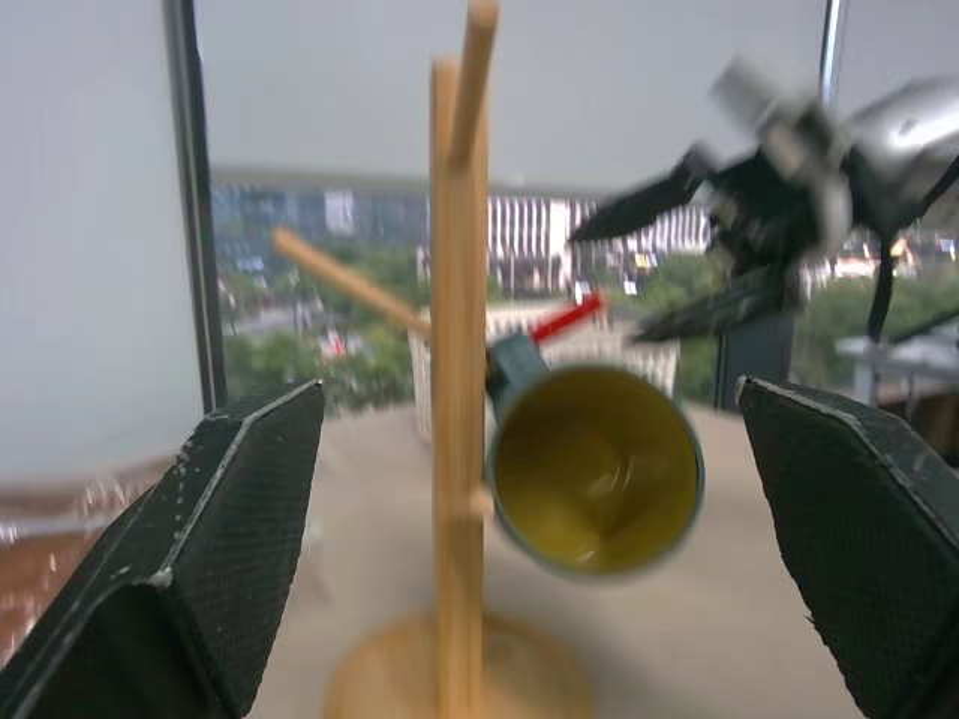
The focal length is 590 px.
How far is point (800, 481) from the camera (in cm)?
8.2
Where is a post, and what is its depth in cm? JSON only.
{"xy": [460, 119], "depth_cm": 20.0}
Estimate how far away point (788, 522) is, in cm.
8.6
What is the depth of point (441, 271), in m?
0.224
